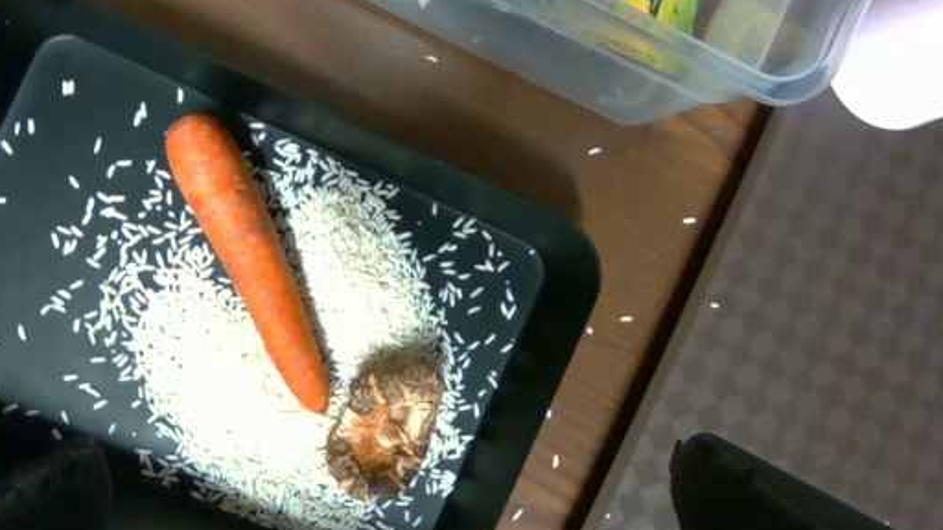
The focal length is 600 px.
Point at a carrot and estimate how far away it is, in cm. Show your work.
Position in the image: (207, 162)
Edge pixels: (183, 117), (327, 405)
Span in pixels = √((327 - 183)² + (405 - 117)²) = 322 px
Real span ≈ 13.3 cm
Depth = focal length · real span / span in pixels = 600 · 13.3 / 322 = 24.8 cm
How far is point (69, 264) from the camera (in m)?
0.259
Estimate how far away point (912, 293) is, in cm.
29.7
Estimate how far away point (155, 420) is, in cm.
26.4
